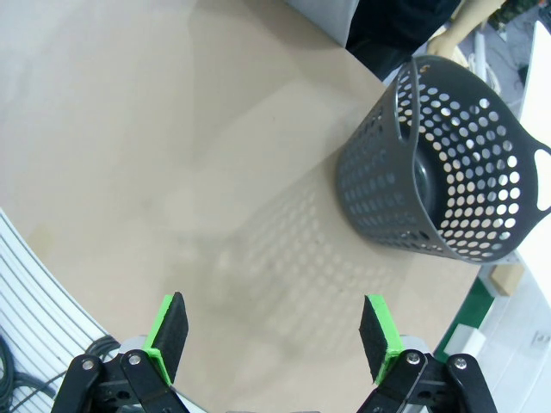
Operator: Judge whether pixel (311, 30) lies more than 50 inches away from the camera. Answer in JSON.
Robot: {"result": false}
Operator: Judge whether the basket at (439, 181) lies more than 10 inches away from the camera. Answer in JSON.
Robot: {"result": true}
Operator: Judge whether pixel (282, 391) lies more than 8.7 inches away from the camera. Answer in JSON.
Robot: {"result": true}
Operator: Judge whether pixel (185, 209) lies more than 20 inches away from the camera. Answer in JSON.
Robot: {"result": false}
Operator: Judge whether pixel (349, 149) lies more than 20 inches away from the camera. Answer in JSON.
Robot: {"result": false}
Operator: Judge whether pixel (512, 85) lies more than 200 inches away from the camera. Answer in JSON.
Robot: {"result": false}
